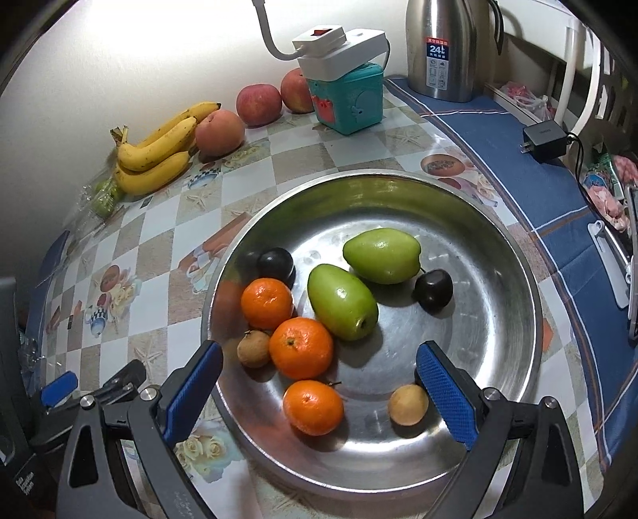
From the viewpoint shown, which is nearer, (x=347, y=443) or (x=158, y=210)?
(x=347, y=443)

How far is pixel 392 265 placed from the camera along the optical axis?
0.499 ft

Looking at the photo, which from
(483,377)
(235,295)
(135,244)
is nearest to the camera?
(483,377)

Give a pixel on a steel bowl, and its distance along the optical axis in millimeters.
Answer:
[514, 319], 127 millimeters

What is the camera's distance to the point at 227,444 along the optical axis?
14.2 cm

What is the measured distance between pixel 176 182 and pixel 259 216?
0.221 m

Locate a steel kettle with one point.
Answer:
(449, 44)

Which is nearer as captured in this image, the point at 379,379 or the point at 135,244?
the point at 379,379

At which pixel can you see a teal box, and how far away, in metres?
(349, 98), 0.224 metres

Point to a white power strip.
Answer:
(339, 50)

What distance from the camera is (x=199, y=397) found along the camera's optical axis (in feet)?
0.267

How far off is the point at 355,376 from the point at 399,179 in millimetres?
155

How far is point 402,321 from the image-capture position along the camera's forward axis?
16.3cm

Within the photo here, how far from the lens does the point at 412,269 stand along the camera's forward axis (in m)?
0.152

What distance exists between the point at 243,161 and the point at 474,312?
0.305 meters

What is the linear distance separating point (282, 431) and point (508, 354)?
0.521ft

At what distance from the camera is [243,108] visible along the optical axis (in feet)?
0.974

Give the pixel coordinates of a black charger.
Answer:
(544, 136)

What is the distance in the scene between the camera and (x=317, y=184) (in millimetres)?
193

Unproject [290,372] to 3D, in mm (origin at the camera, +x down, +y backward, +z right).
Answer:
(58, -136, -16)

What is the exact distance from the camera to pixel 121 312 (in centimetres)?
21.9

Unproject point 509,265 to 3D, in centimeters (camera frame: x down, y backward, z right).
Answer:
(-0.7, -13.8, 13.9)
